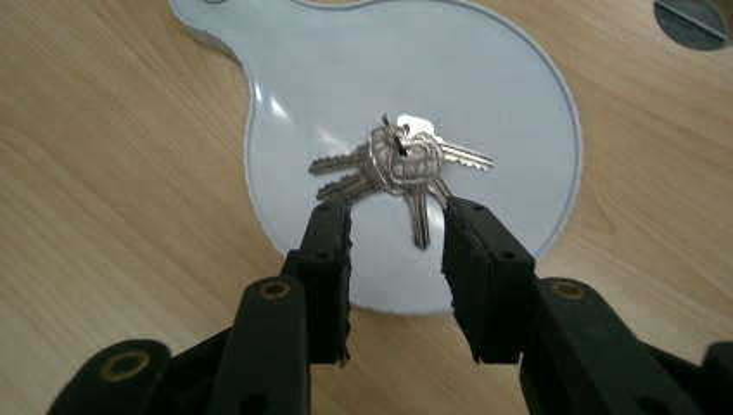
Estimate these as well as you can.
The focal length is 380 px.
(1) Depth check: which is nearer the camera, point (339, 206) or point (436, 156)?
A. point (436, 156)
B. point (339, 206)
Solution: B
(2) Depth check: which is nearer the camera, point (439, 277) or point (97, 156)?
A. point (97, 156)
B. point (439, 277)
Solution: B
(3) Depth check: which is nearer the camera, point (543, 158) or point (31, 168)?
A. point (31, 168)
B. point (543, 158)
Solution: B
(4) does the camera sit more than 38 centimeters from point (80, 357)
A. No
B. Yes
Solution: A
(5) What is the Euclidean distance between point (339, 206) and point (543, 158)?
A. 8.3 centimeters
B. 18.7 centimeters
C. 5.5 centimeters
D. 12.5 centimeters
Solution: D
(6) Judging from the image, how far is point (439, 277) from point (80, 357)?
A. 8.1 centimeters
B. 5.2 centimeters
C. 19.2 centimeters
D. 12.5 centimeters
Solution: C
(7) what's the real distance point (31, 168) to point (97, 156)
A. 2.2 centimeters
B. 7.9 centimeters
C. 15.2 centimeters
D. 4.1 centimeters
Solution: D
